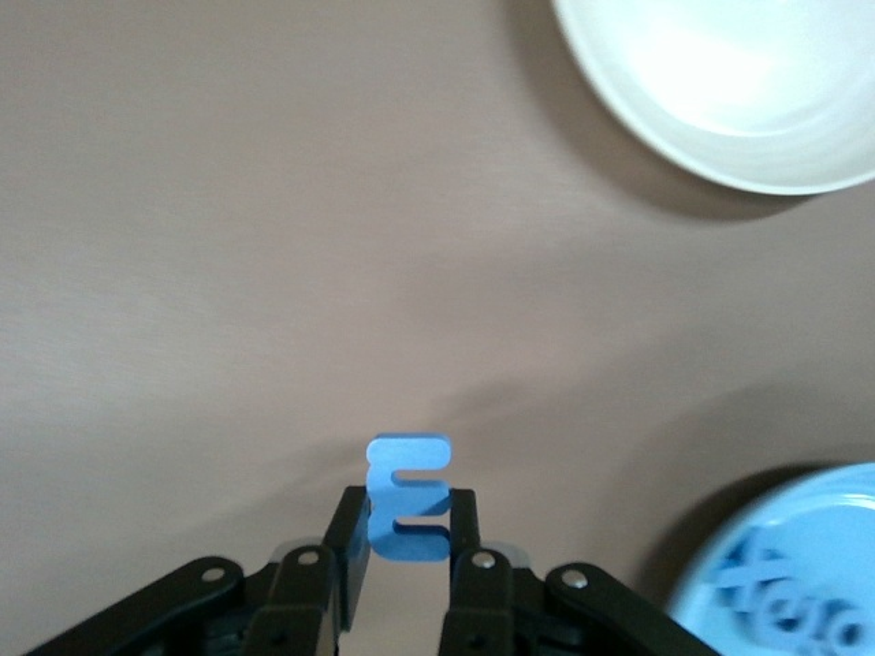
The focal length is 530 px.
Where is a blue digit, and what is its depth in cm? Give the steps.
Pixel: (393, 451)
Opposite edges: (408, 433), (408, 559)
Apparent span = 559 - 433 = 126 px
Real span ≈ 3.6 cm
Depth = focal length × real span / apparent span = 530 × 3.6 / 126 = 15.1 cm
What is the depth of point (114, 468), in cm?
20.6
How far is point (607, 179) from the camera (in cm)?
22.4
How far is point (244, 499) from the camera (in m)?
0.213
